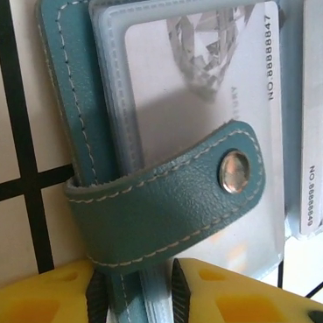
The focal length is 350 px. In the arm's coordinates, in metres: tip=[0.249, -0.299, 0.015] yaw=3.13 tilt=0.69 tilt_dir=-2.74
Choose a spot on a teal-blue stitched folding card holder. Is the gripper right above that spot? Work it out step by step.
Teal-blue stitched folding card holder: at (74, 110)
Spot straight below the gripper: (139, 273)
Gap right in the image ≈ -0.019 m
Gap up in the image ≈ 0.045 m
Image right, in the arm's axes = (cos(yaw), sin(yaw)) = (cos(3.13), sin(3.13)) = (-1.000, 0.012)
Image up, in the arm's axes = (-sin(yaw), cos(yaw)) = (-0.012, -1.000)
Move = gap right × image right + gap up × image up = -0.019 × (-1.000, 0.012) + 0.045 × (-0.012, -1.000) = (0.018, -0.045) m
Target = tip + move = (0.249, -0.299) + (0.018, -0.045) = (0.267, -0.344) m
Distance to move = √(0.018² + (-0.045)²) = 0.048 m
Lined up (within 0.02 m)? 0.048 ≥ 0.02, so no
